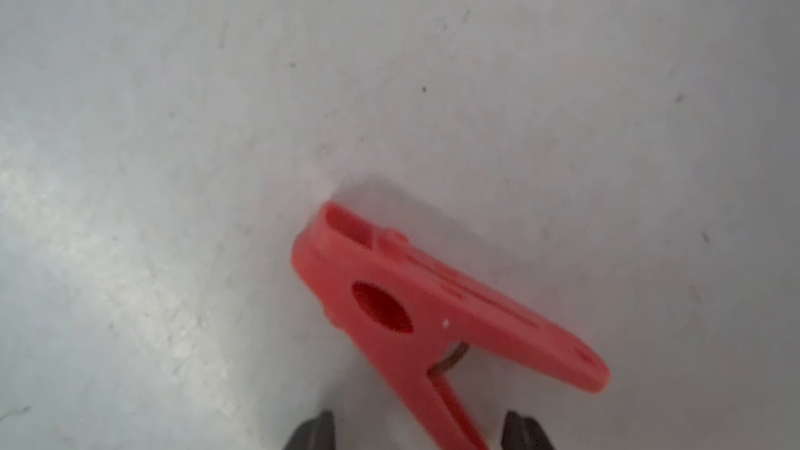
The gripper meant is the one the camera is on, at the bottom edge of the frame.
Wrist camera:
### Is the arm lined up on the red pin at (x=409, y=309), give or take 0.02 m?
No

